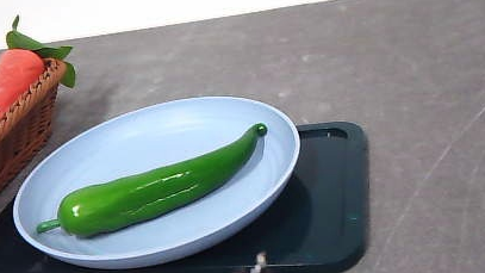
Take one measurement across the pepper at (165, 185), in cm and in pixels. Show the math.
Physical size: about 15.1 cm
Opposite edges: (40, 232), (251, 154)
Apparent size = sqrt((251 - 40)^2 + (232 - 154)^2) = 225 px
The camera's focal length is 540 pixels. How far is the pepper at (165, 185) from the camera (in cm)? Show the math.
Distance = focal length * physical size / apparent size = 540 * 15.1 / 225 = 36.2 cm
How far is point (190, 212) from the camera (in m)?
0.36
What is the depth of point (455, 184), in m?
0.34
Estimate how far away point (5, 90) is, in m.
0.46
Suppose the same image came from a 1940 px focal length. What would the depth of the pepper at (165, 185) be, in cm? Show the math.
Distance = focal length * physical size / apparent size = 1940 * 15.1 / 225 = 130.2 cm
